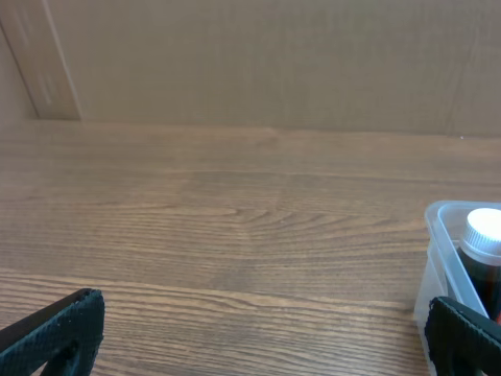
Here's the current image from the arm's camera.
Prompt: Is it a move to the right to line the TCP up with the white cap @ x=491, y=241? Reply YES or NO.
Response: YES

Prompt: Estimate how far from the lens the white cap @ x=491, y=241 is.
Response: It's roughly 7.3 inches from the lens.

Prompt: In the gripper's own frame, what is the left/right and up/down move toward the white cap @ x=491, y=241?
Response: You'd move 5.0 inches right and 1.4 inches down.

